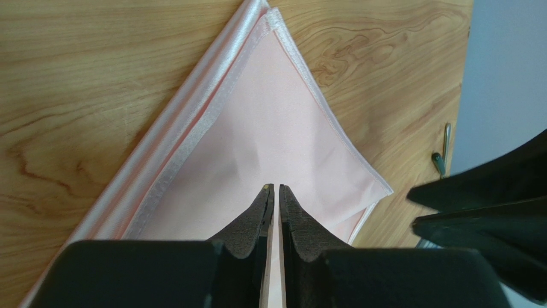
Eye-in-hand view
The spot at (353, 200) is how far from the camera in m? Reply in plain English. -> Close to 0.269 meters.
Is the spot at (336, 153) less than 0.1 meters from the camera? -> No
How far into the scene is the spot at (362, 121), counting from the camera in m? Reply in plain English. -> Close to 0.265 meters.
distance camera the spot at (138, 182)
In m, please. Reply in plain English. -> About 0.125 meters.
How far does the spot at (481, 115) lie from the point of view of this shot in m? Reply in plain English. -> 0.517 meters from the camera.
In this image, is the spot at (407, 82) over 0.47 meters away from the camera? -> No
